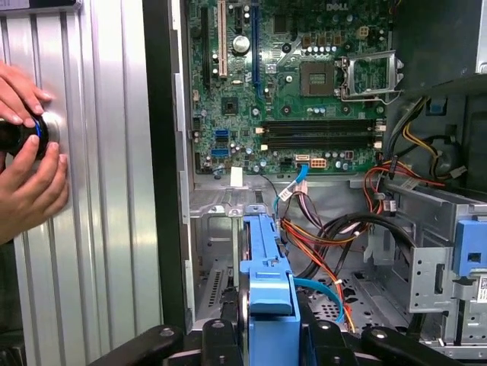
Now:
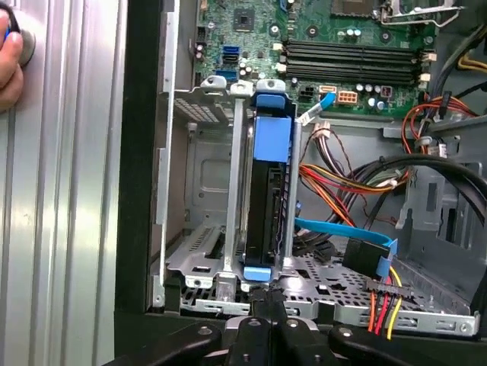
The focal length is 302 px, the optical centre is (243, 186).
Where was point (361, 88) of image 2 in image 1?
[328, 155]
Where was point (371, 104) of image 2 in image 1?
[338, 166]
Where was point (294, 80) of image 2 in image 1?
[275, 153]
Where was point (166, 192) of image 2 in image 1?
[192, 287]
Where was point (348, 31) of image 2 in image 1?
[315, 109]
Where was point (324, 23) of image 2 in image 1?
[295, 102]
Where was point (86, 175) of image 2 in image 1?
[115, 236]
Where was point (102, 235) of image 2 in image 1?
[133, 280]
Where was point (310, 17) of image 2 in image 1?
[284, 99]
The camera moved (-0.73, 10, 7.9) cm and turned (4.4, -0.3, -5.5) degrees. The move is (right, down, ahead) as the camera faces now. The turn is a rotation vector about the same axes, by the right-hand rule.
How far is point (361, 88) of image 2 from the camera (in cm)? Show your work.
Same point in image 1: (328, 155)
Lens distortion: small
Corrected for the turn = (328, 155) rotated by (-4.4, 0.3, 5.5) degrees = (331, 187)
Parallax in y = 187 - 88 = 99 px
Pixels from centre = 187 - 186 = 1 px
Depth = (focal length * move down - pixels from centre * move ahead) / parallax = (302 * 10 - 1 * 7.9) / 99 = (3020 - 7.9) / 99 = 3012.1 / 99 = 30.4 cm
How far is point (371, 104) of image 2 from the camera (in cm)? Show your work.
Same point in image 1: (338, 166)
Lens distortion: small
Corrected for the turn = (338, 166) rotated by (-4.4, 0.3, 5.5) degrees = (340, 198)
Parallax in y = 198 - 104 = 94 px
Pixels from centre = 198 - 186 = 12 px
Depth = (focal length * move down - pixels from centre * move ahead) / parallax = (302 * 10 - 12 * 7.9) / 94 = (3020 - 94.8) / 94 = 2925.2 / 94 = 31.1 cm
